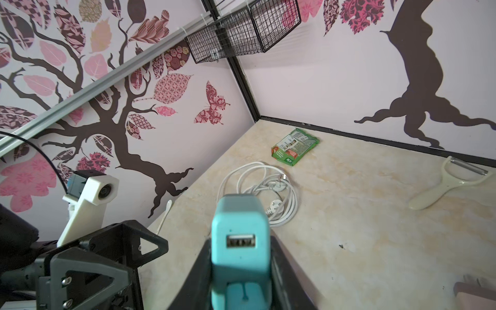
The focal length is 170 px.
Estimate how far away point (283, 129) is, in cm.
71.7
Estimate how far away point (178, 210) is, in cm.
64.0
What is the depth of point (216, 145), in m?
0.827
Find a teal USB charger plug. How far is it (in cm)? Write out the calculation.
Position in the image: (241, 286)
Endpoints: (211, 252), (270, 252)
Span in pixels = 270 - 211 = 59 px
Physical span ≈ 2.5 cm
Distance = focal length · physical span / span in pixels = 170 · 2.5 / 59 = 7.2 cm
